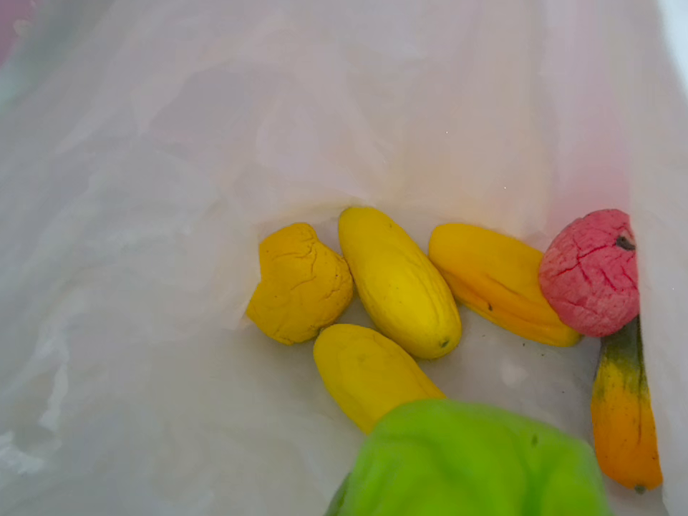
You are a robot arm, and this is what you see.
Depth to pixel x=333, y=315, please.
I'd say 33.7 cm.
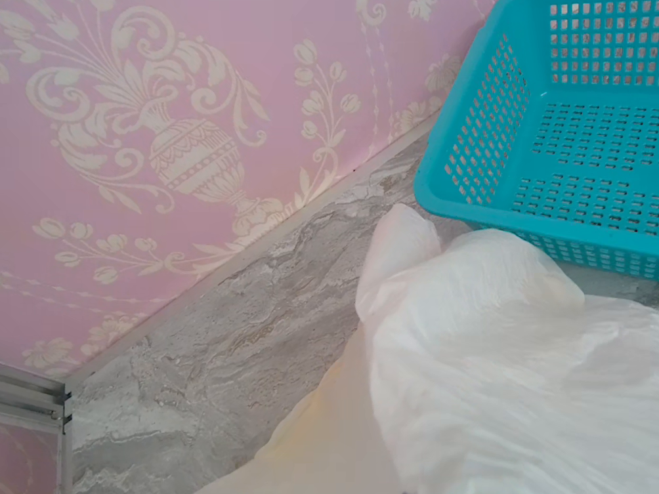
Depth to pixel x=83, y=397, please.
I'd say 58.0 cm.
